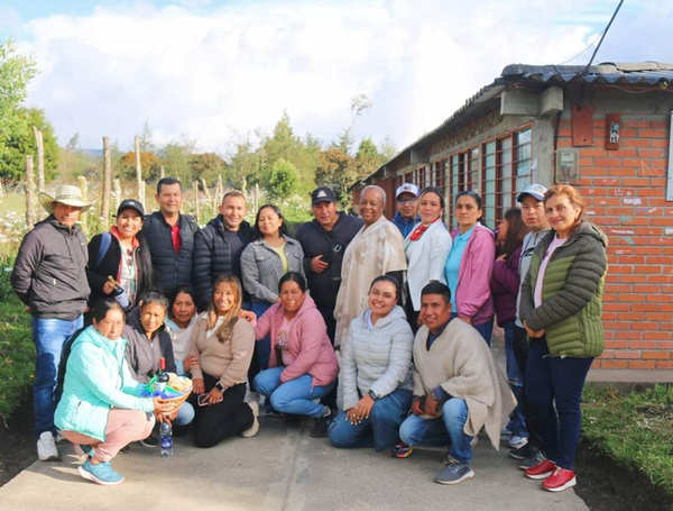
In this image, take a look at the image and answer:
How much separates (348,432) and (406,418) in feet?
1.51

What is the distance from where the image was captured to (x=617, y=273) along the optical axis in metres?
6.05

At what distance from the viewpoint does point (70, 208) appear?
15.3 feet

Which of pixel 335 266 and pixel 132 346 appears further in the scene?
pixel 335 266

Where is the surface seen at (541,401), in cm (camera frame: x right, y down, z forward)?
(131, 93, 412)

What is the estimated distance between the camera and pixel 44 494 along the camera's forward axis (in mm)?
3941

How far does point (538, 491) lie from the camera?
4066 millimetres

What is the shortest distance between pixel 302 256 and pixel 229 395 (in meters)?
1.39

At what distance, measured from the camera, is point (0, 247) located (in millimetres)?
11438

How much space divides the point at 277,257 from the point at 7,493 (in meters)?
2.62

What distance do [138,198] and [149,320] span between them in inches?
400

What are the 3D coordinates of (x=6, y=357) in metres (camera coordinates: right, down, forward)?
(-3.25, 1.00, 6.34)

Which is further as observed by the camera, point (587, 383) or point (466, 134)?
point (466, 134)

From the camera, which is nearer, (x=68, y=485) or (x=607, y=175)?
(x=68, y=485)

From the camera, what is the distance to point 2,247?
11.5 meters

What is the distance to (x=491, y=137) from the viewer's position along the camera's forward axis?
8.49 m

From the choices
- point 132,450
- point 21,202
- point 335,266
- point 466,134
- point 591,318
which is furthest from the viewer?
point 21,202

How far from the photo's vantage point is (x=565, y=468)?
4082mm

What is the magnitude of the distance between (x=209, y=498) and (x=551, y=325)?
235 cm

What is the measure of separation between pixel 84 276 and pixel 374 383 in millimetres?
2277

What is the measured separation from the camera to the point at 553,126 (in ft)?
19.9

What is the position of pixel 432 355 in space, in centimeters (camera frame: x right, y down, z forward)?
(67, 70, 453)

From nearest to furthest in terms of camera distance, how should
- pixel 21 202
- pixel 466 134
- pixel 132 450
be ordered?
pixel 132 450
pixel 466 134
pixel 21 202
